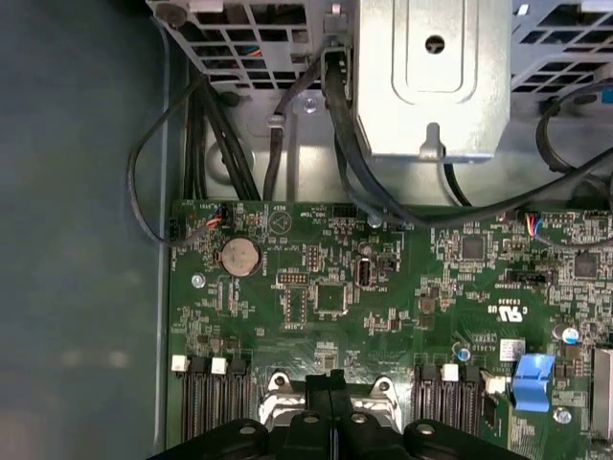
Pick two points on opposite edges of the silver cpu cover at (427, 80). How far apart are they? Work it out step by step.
True size ~ 4.8 cm
Edge pixels: (355, 80), (509, 80)
Size in the image = 509 - 355 = 154 px
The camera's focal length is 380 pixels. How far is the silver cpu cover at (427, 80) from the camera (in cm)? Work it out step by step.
Depth = focal length * true size / size in the image = 380 * 4.8 / 154 = 11.8 cm
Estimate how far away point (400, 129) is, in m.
0.121
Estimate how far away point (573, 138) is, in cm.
21.0
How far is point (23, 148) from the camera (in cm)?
10.9
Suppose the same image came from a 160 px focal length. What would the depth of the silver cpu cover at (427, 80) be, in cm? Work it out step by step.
Depth = focal length * true size / size in the image = 160 * 4.8 / 154 = 5.0 cm
